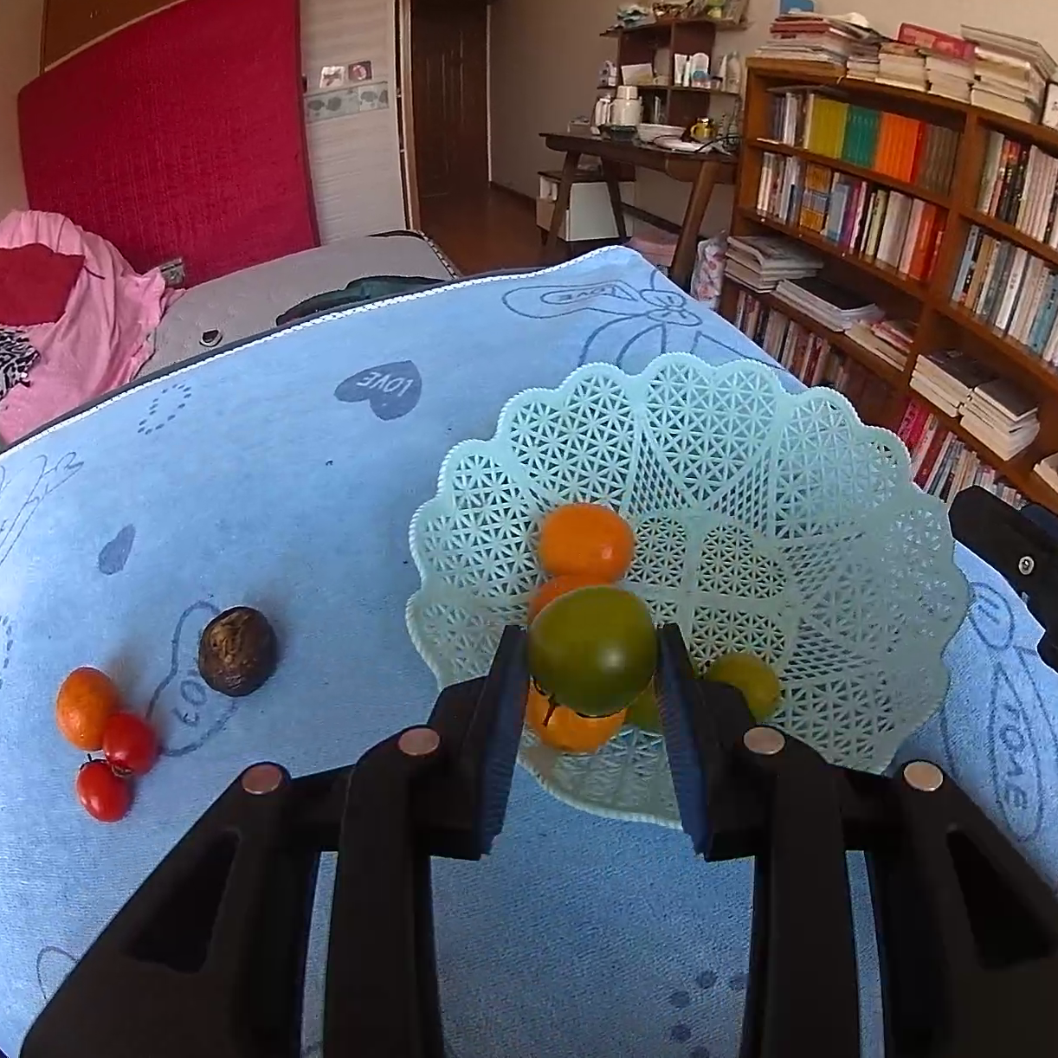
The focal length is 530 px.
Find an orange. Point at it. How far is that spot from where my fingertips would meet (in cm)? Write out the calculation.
Where the fingertips would meet: pixel (590, 643), depth ≈ 13.1 cm
Orange: pixel (589, 539), depth ≈ 22.1 cm
Forward = object depth - fingertip depth = 22.1 - 13.1 = 9.0 cm
Right of the fingertips ≈ -0.1 cm
Down from the fingertips ≈ -2.0 cm
Total distance = √(forward² + right² + down²) = √(9.0² + (-0.1)² + (-2.0)²) = 9.2 cm
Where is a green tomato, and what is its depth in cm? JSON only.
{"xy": [594, 649], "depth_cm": 10.9}
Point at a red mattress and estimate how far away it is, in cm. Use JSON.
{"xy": [209, 145], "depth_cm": 171.4}
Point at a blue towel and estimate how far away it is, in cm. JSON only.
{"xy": [267, 474], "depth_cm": 28.4}
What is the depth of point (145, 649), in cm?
19.3
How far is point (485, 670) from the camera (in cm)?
17.9
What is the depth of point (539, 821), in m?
0.17
